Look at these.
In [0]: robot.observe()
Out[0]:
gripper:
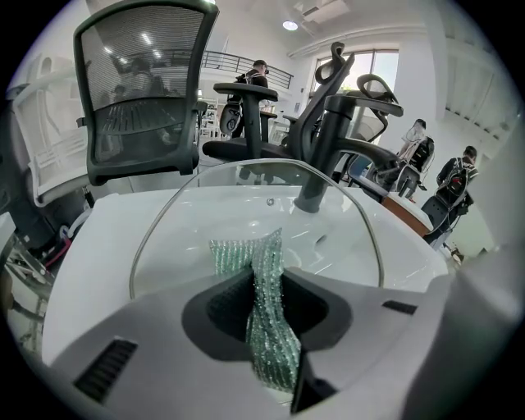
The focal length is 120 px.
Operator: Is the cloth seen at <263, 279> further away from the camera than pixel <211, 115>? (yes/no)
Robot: No
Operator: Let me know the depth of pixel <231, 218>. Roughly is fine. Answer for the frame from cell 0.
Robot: 15 centimeters
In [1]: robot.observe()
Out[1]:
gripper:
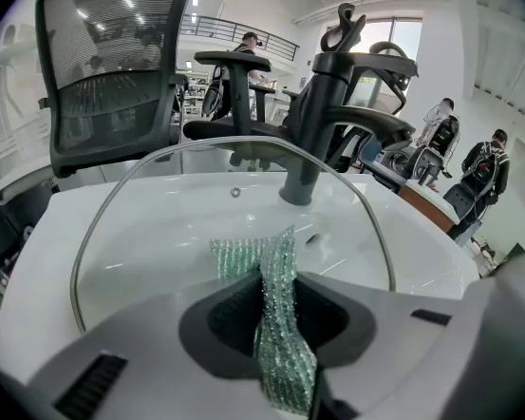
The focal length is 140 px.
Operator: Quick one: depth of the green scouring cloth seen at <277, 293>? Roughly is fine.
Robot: 9 centimeters
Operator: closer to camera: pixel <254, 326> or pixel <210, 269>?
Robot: Pixel <254, 326>
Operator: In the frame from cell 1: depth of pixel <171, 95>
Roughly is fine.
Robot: 33 centimeters
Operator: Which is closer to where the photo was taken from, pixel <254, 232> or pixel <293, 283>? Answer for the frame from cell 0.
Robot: Pixel <293, 283>
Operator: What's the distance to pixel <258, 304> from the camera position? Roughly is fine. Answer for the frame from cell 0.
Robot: 9 centimeters
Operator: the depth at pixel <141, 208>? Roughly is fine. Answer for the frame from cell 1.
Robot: 13 centimeters
